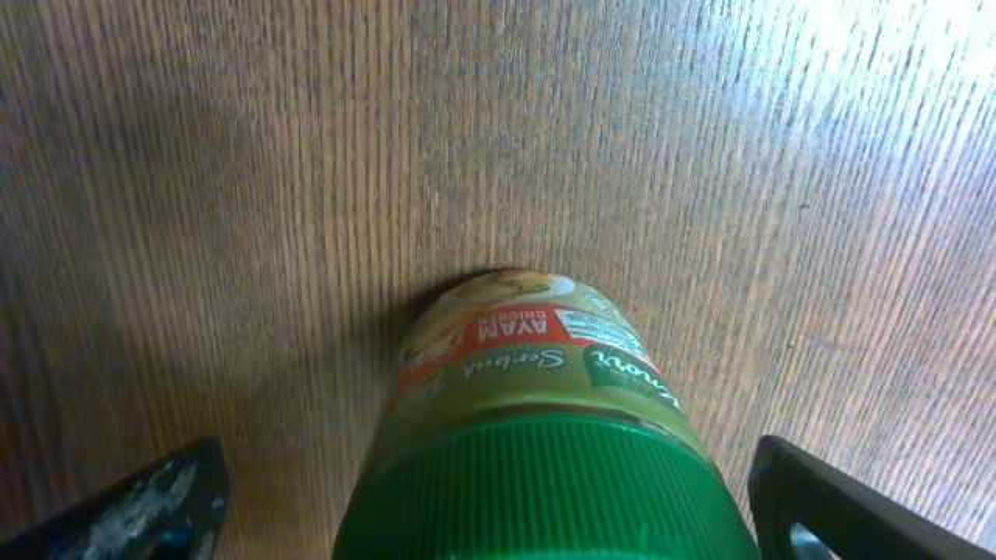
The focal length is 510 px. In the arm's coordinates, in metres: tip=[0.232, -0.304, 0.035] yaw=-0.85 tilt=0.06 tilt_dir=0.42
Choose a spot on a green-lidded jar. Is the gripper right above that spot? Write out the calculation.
Green-lidded jar: pixel (529, 350)
Going straight down, the gripper lands at: (491, 345)
Gap right in the image ≈ 0.006 m
Gap up in the image ≈ 0.024 m
Image right, in the arm's axes = (cos(yaw), sin(yaw)) = (cos(-0.85), sin(-0.85)) = (0.660, -0.751)
Image up, in the arm's axes = (-sin(yaw), cos(yaw)) = (0.751, 0.660)
Move = gap right × image right + gap up × image up = 0.006 × (0.660, -0.751) + 0.024 × (0.751, 0.660) = (0.022, 0.011) m
New position = tip + move = (0.232, -0.304) + (0.022, 0.011) = (0.254, -0.293) m
Length of the move = √(0.022² + 0.011²) = 0.025 m
Lined up (within 0.02 m)? 0.025 ≥ 0.02, so no
